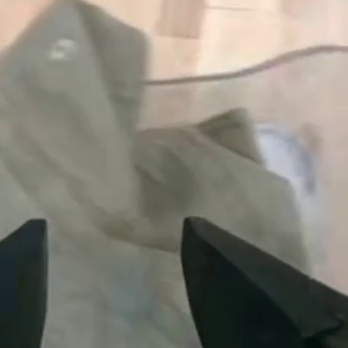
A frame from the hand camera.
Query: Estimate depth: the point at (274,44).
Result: The camera sees the point at (274,44) at a depth of 0.299 meters.
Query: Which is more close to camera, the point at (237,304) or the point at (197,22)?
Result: Of the point at (237,304) and the point at (197,22), the shallower in depth is the point at (237,304).
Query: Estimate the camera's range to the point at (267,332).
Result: Seen from the camera, the point at (267,332) lies at a depth of 0.073 meters.
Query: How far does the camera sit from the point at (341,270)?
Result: The camera is separated from the point at (341,270) by 0.286 meters.
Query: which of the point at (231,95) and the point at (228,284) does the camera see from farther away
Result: Comparing the point at (228,284) and the point at (231,95), the more distant object is the point at (231,95).
